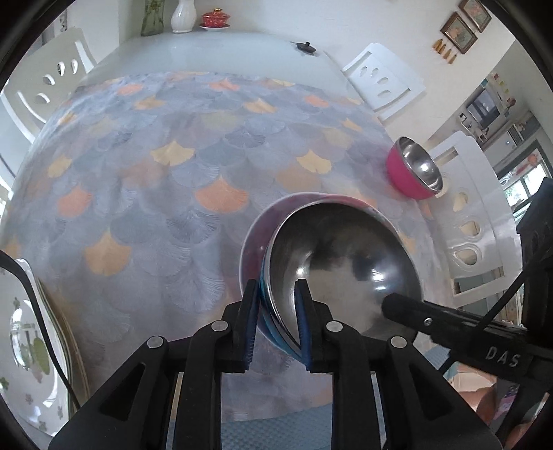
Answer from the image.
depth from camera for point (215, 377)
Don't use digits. fifty-three millimetres
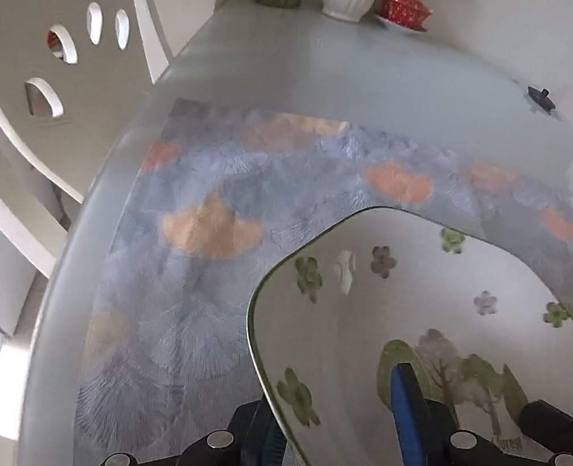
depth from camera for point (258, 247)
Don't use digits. one hundred eighty-eight millimetres
